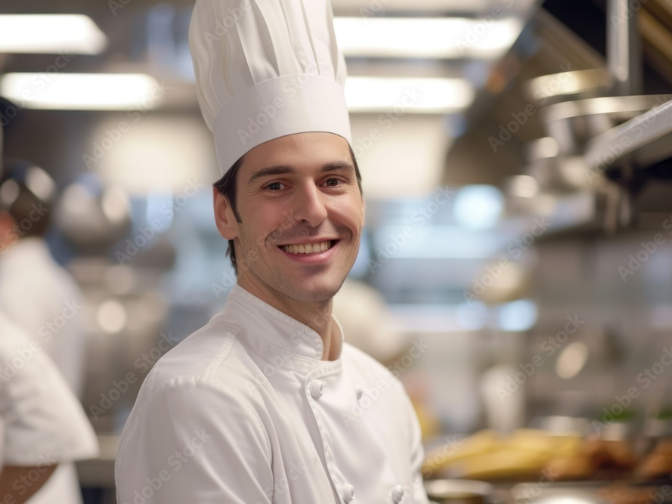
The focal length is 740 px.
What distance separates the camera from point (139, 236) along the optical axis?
139 inches

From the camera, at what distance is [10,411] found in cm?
161

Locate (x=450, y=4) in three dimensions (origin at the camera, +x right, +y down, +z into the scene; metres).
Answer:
(0.48, -1.04, 3.13)

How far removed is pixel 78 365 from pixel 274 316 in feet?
6.37

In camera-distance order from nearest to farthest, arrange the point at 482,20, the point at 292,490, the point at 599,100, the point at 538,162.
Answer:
the point at 292,490, the point at 599,100, the point at 538,162, the point at 482,20

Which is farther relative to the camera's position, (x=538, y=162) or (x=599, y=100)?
(x=538, y=162)

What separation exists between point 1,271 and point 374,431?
6.20 feet

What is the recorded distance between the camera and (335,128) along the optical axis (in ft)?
3.49

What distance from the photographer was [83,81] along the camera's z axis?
11.6ft

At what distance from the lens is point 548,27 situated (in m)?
2.16

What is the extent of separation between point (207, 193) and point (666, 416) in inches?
92.2

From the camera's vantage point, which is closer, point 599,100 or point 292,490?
point 292,490

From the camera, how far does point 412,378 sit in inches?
145

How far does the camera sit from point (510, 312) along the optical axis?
11.6 feet

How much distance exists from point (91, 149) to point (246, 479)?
10.4 ft

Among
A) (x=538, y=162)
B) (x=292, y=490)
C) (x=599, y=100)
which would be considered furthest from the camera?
(x=538, y=162)

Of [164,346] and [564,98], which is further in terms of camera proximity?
[164,346]

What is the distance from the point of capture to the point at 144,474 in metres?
0.91

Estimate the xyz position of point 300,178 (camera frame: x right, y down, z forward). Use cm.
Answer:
(-5, -10, 100)

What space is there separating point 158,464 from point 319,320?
0.31 metres

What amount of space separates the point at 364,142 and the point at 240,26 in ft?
9.31

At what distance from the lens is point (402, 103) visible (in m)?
3.77

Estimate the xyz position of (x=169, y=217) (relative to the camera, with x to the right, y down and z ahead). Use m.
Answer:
(-0.82, -0.17, 3.64)
